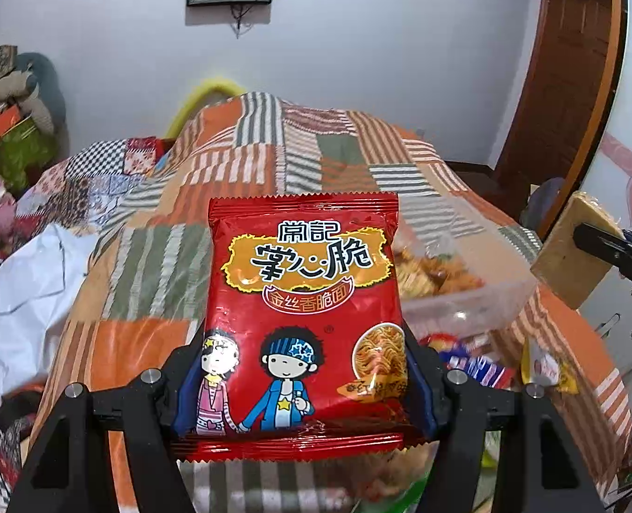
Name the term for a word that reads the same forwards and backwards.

A word that reads the same in both directions is called a palindrome.

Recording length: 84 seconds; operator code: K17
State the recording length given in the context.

The recording length is 84 seconds.

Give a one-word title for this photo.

Snack

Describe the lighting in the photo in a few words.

Fairly even indoor light

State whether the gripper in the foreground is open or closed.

The gripper's jaws are apart, with the red packet between them.

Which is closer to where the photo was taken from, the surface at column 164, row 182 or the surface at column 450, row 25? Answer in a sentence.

The nearer one is the surface at column 164, row 182.

